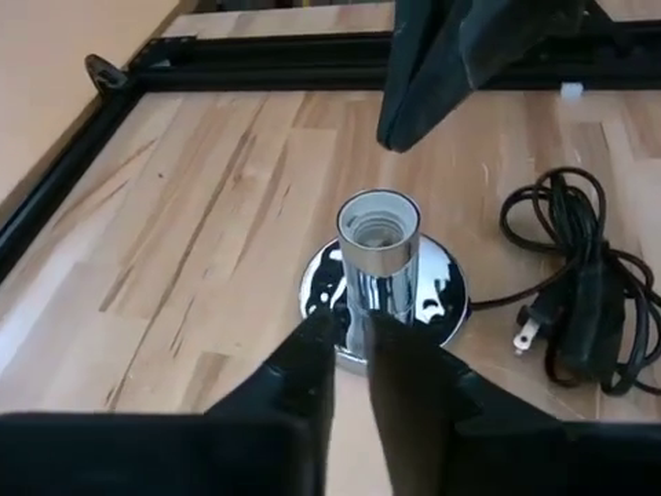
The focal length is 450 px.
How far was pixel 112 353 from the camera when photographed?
27.3 centimetres

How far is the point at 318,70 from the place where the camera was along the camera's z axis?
42.9cm

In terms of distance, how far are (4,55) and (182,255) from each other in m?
0.539

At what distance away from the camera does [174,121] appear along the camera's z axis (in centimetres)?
42.9

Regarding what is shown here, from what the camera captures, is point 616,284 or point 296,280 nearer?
point 616,284

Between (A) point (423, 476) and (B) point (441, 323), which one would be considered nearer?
(A) point (423, 476)

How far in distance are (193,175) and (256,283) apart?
134 mm

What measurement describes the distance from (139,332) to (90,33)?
53.6 centimetres

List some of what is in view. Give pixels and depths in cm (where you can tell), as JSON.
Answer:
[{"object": "black cord", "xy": [580, 303]}, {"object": "chrome lamp socket", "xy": [382, 226], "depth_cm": 21.5}]

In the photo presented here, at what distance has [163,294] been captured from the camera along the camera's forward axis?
0.298 m

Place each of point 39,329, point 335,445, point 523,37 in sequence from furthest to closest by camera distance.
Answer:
1. point 39,329
2. point 335,445
3. point 523,37

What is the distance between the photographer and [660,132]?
344 mm

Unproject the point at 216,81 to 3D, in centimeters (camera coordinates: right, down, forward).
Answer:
(-11.7, -16.9, 44.8)

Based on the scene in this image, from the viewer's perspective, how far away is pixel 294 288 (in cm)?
29.1

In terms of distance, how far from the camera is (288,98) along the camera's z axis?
0.431 meters

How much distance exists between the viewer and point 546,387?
236 mm

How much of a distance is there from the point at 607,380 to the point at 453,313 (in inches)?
3.04

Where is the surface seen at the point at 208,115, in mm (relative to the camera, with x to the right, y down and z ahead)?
(-120, -130, 429)
